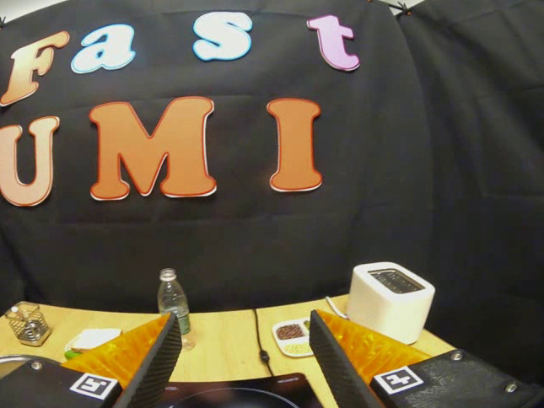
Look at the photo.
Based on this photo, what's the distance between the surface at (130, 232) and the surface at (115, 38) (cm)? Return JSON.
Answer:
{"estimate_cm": 72.2}
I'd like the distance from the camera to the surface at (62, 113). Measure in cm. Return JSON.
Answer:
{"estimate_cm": 58.3}
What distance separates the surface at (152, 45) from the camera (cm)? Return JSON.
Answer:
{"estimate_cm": 63.0}
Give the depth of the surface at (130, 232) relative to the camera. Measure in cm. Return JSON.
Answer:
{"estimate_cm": 67.7}
